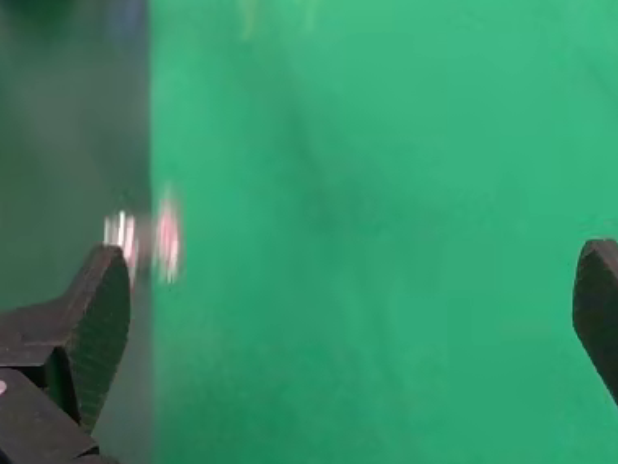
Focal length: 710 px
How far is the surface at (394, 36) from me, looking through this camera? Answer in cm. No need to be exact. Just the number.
76
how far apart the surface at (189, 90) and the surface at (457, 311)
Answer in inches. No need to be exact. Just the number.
15
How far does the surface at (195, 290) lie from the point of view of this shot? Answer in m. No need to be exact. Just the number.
0.58
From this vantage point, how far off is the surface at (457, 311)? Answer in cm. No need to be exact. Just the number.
55
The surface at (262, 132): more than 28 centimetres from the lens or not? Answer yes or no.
Yes
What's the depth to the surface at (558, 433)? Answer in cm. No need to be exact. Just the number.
48
